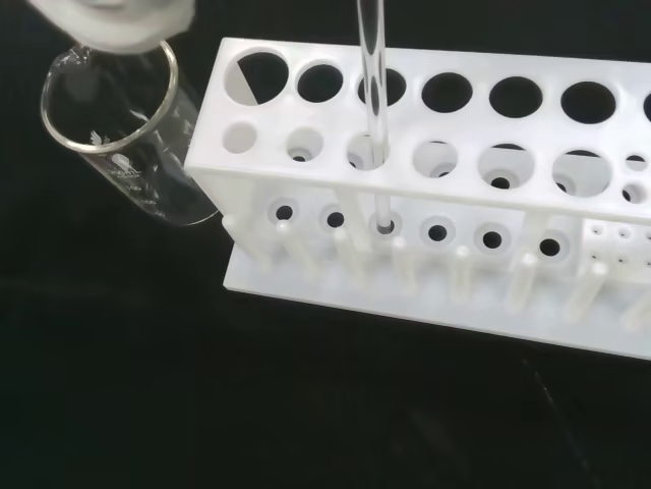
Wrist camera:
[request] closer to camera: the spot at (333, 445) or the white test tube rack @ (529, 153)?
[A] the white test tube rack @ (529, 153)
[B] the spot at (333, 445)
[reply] [A] the white test tube rack @ (529, 153)
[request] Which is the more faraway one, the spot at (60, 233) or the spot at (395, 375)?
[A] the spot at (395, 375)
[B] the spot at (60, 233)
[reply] [B] the spot at (60, 233)
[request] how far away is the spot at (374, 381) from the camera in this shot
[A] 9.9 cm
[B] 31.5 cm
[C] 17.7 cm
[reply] [B] 31.5 cm
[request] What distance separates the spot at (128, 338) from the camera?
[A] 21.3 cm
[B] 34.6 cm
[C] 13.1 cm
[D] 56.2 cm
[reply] [B] 34.6 cm
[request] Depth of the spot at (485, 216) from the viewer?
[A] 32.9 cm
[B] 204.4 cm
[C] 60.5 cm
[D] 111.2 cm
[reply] [A] 32.9 cm
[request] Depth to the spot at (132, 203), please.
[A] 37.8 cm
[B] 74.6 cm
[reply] [A] 37.8 cm
